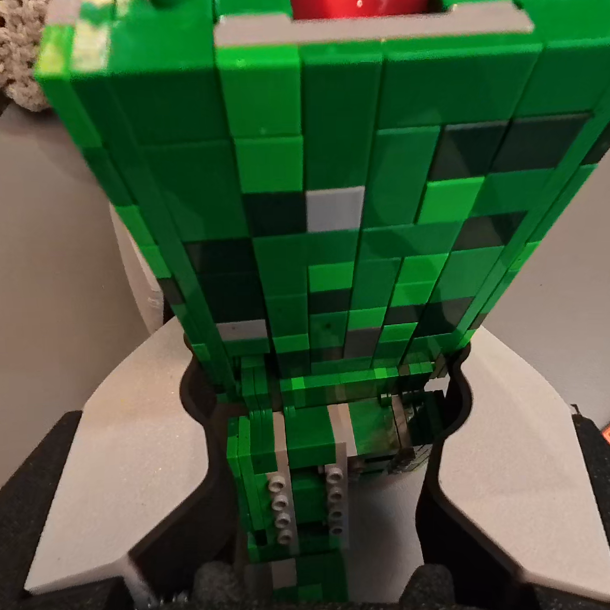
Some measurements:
distance from camera to the surface at <517, 603>?
A. 1.7 centimetres
B. 2.6 centimetres
C. 5.5 centimetres
D. 3.7 centimetres
C. 5.5 centimetres
What is the depth value of the surface at <150, 411>?
A. 18.7 centimetres
B. 12.8 centimetres
C. 8.7 centimetres
C. 8.7 centimetres
What's the depth of the surface at <167, 480> in this frame?
A. 4.1 centimetres
B. 7.1 centimetres
C. 12.3 centimetres
B. 7.1 centimetres
How far does the surface at <296, 224> sit from the surface at <167, 480>?
A. 2.2 centimetres
B. 4.9 centimetres
B. 4.9 centimetres
Is the surface at <288, 551> located more distant from the camera compared to the surface at <153, 574>?
A. No
B. Yes
B. Yes
